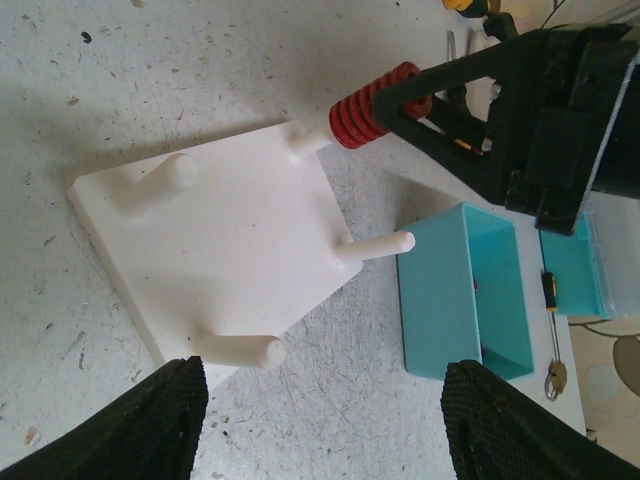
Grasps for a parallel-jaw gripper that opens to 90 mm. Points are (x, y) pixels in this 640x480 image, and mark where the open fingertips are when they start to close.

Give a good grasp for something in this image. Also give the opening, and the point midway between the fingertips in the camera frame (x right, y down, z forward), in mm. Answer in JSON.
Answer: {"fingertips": [[122, 155], [180, 225]], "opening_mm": 36, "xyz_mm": [-73, -22, 164]}

